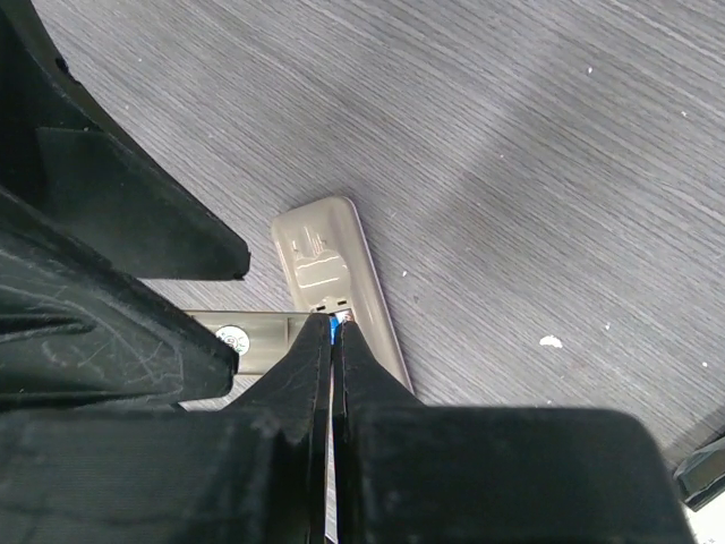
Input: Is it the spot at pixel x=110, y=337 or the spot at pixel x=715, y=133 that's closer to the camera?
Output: The spot at pixel x=110, y=337
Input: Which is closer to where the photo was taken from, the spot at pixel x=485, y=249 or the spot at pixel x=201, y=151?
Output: The spot at pixel x=485, y=249
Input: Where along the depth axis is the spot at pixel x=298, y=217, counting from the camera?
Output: Approx. 26.3 cm
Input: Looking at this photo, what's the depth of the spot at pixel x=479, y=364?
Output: Approx. 26.6 cm
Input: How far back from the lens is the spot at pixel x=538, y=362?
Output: Approx. 25.7 cm
